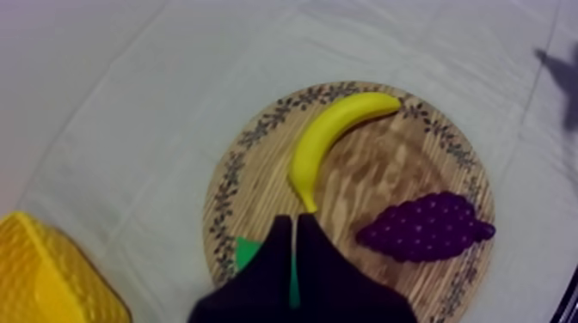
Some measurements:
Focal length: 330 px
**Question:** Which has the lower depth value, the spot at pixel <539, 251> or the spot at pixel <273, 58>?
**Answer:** The spot at pixel <539, 251>

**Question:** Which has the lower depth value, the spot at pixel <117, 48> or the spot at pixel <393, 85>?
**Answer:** The spot at pixel <393, 85>

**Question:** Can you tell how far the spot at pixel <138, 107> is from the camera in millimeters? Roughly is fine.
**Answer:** 444mm

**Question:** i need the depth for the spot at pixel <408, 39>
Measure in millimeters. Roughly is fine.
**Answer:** 416mm

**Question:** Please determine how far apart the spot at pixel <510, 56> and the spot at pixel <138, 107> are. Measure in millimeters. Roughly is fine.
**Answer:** 546mm

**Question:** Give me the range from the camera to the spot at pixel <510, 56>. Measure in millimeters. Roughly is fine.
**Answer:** 381mm

